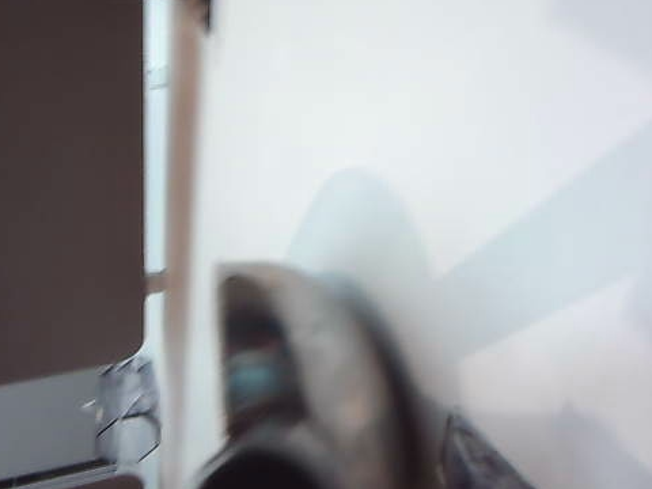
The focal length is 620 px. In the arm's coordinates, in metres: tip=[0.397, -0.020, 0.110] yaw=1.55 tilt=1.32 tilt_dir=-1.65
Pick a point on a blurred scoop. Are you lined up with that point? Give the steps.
Blurred scoop: pixel (310, 383)
Going straight down, the gripper lands at: (636, 339)
Offset right in the image ≈ -0.050 m
Offset up in the image ≈ -0.052 m
Image right, in the arm's axes = (cos(yaw), sin(yaw)) = (cos(1.55), sin(1.55)) = (0.021, 1.000)
Image up, in the arm's axes = (-sin(yaw), cos(yaw)) = (-1.000, 0.021)
Move = offset right × image right + offset up × image up = -0.050 × (0.021, 1.000) + (-0.052) × (-1.000, 0.021) = (0.051, -0.051) m
Goal = tip + move = (0.397, -0.020) + (0.051, -0.051) = (0.448, -0.071) m
Length of the move = √(0.051² + (-0.051)²) = 0.072 m
Lined up (within 0.02 m)? 0.072 ≥ 0.02, so no
